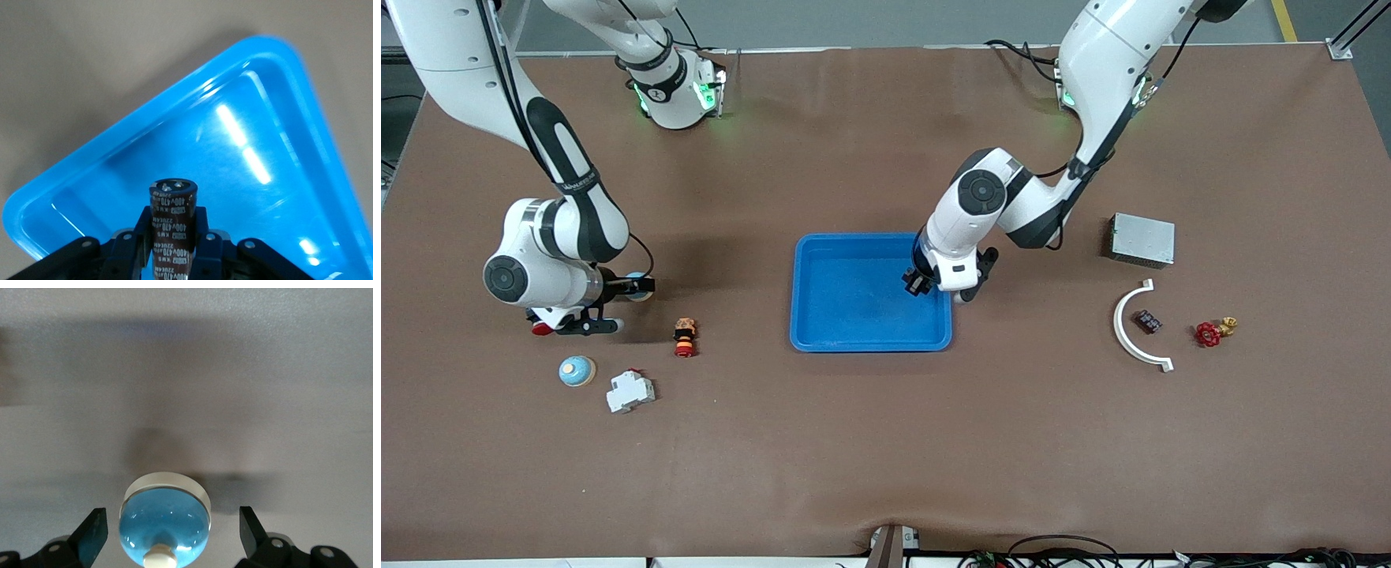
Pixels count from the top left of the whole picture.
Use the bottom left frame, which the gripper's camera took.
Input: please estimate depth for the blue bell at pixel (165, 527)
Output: Roughly 12.7 centimetres
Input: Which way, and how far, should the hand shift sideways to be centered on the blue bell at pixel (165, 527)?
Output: 0.2 centimetres to the left
